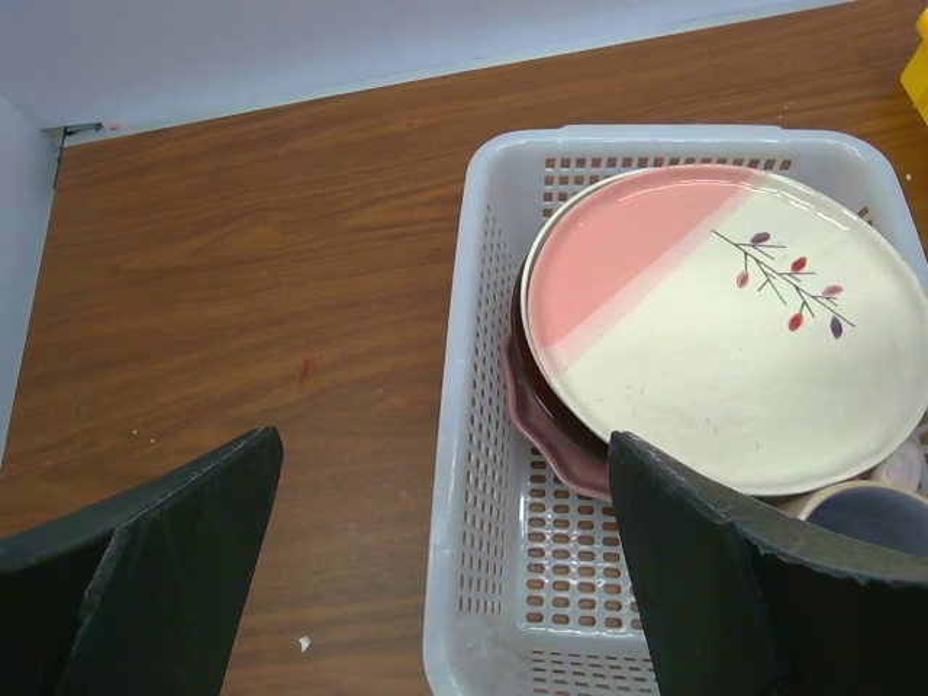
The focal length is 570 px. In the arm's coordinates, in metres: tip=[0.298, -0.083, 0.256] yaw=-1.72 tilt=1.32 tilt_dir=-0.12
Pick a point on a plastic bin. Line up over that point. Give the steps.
Plastic bin: pixel (529, 595)
Going straight down, the gripper lands at: (485, 548)
Gap right in the image ≈ 0.024 m
Gap up in the image ≈ -0.021 m
Image right, in the arm's axes = (cos(yaw), sin(yaw)) = (cos(-1.72), sin(-1.72)) = (-0.149, -0.989)
Image up, in the arm's axes = (-sin(yaw), cos(yaw)) = (0.989, -0.149)
Move = gap right * image right + gap up * image up = 0.024 * (-0.149, -0.989) + (-0.021) * (0.989, -0.149) = (-0.024, -0.021) m
New position = tip + move = (0.298, -0.083) + (-0.024, -0.021) = (0.274, -0.104) m
Distance to move = sqrt((-0.024)^2 + (-0.021)^2) = 0.032 m
Lined up before the move (within 0.02 m)? 0.032 >= 0.02, so no
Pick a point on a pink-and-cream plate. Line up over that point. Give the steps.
Pink-and-cream plate: pixel (717, 312)
Going straight down, the gripper lands at: (485, 548)
Gap right in the image ≈ 0.131 m
Gap up in the image ≈ 0.115 m
Image right, in the arm's axes = (cos(yaw), sin(yaw)) = (cos(-1.72), sin(-1.72)) = (-0.149, -0.989)
Image up, in the arm's axes = (-sin(yaw), cos(yaw)) = (0.989, -0.149)
Move = gap right * image right + gap up * image up = 0.131 * (-0.149, -0.989) + 0.115 * (0.989, -0.149) = (0.094, -0.147) m
New position = tip + move = (0.298, -0.083) + (0.094, -0.147) = (0.392, -0.230) m
Distance to move = sqrt(0.094^2 + (-0.147)^2) = 0.174 m
Lined up before the move (within 0.02 m)? 0.174 >= 0.02, so no
